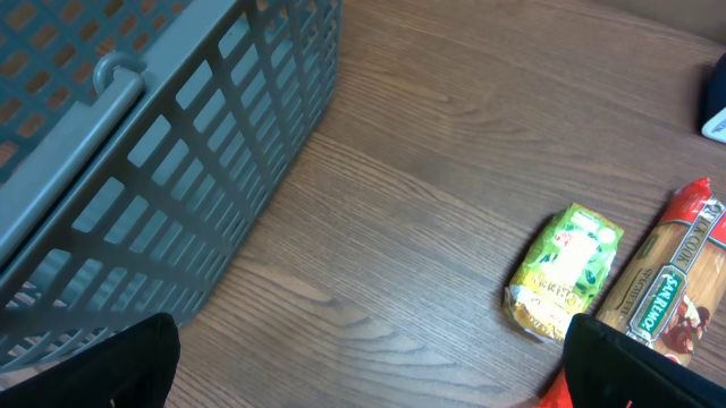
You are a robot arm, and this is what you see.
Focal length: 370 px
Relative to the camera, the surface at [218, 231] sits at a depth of 30.0 cm.
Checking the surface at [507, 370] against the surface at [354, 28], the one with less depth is the surface at [507, 370].
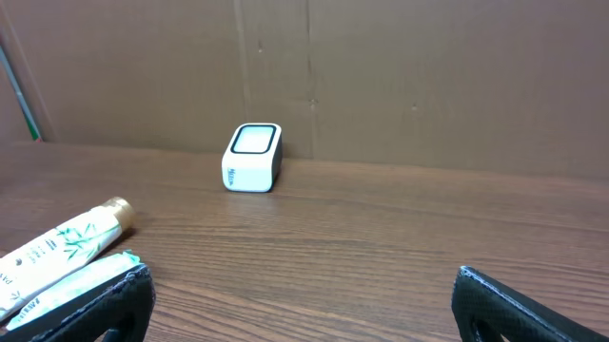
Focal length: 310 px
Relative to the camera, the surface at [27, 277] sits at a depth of 32.1 cm.
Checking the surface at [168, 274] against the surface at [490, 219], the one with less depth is the surface at [168, 274].
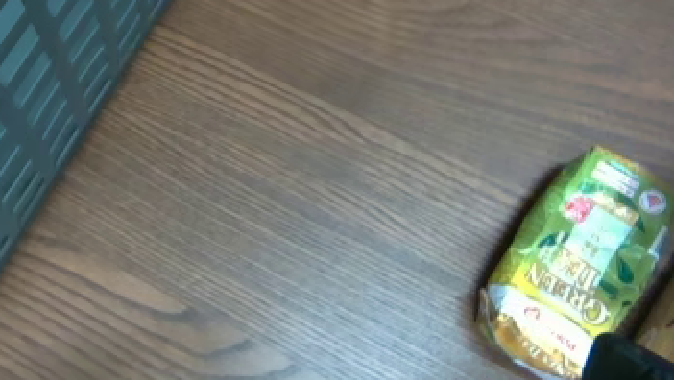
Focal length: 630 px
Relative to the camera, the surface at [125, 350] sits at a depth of 35.8 cm.
